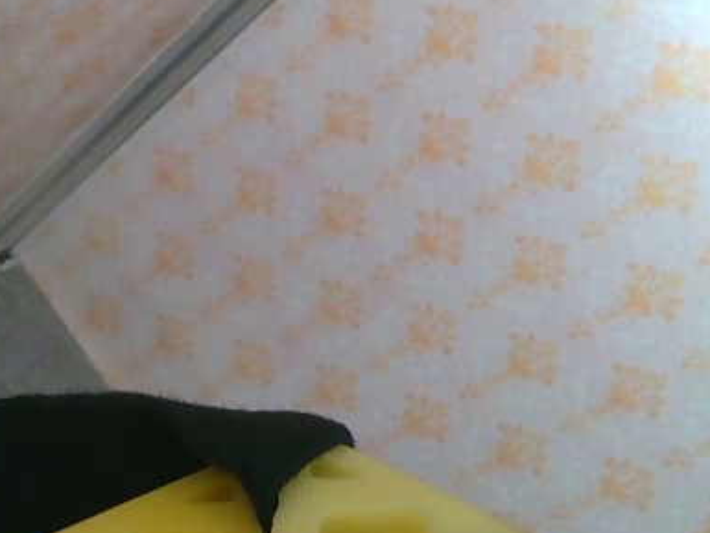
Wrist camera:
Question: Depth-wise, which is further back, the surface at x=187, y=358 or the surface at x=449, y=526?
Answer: the surface at x=187, y=358

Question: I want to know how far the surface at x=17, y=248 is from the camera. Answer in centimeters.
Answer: approximately 82 centimetres

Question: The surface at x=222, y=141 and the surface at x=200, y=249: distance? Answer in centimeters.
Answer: approximately 12 centimetres

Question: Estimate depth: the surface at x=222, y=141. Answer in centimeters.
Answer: approximately 73 centimetres

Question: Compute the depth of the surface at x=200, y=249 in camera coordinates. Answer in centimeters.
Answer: approximately 77 centimetres

